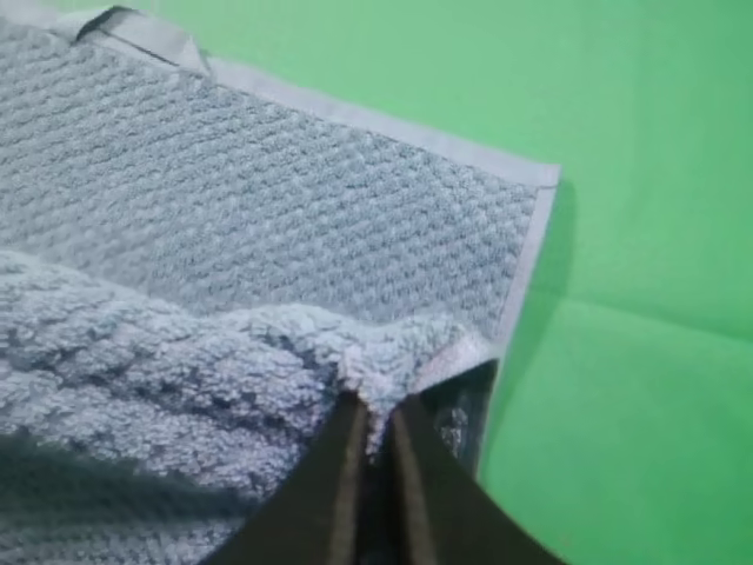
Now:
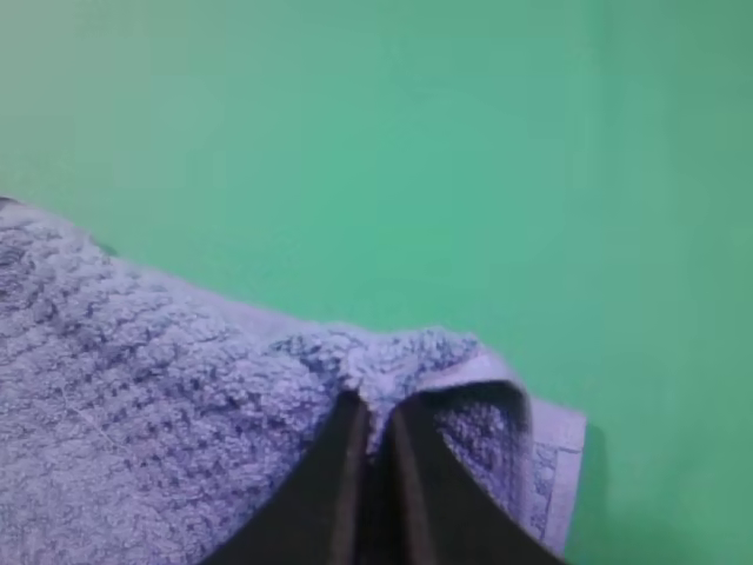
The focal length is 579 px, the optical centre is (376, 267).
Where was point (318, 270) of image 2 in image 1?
[361, 70]
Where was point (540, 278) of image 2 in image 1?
[531, 78]
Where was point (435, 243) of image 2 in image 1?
[451, 52]
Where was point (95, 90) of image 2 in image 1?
out of view
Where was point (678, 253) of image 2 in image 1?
[637, 61]
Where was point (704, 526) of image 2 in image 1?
[646, 252]
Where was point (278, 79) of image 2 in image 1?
out of view
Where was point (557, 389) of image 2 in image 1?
[540, 157]
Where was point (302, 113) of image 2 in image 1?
out of view
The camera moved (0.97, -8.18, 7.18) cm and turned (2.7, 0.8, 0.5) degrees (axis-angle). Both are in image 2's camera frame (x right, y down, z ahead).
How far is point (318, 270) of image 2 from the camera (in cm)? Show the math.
In image 1: (361, 70)
Lens distortion: small
Without the rotation = (361, 70) rotated by (-2.7, -0.8, -0.5) degrees = (352, 100)
Disparity in y = 100 - 270 = -170 px
Pixels from centre = 100 - 267 = -167 px
Depth = (focal length * move down - pixels from centre * move ahead) / disparity = (579 * (-8.18) - (-167) * 7.18) / (-170) = (-4736.22 - (-1199.06)) / (-170) = -3537.16 / (-170) = 20.8 cm
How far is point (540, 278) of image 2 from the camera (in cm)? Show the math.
In image 1: (531, 78)
Lens distortion: small
Without the rotation = (531, 78) rotated by (-2.7, -0.8, -0.5) degrees = (519, 107)
Disparity in y = 107 - 278 = -171 px
Pixels from centre = 107 - 267 = -160 px
Depth = (focal length * move down - pixels from centre * move ahead) / disparity = (579 * (-8.18) - (-160) * 7.18) / (-171) = (-4736.22 - (-1148.8)) / (-171) = -3587.42 / (-171) = 21.0 cm
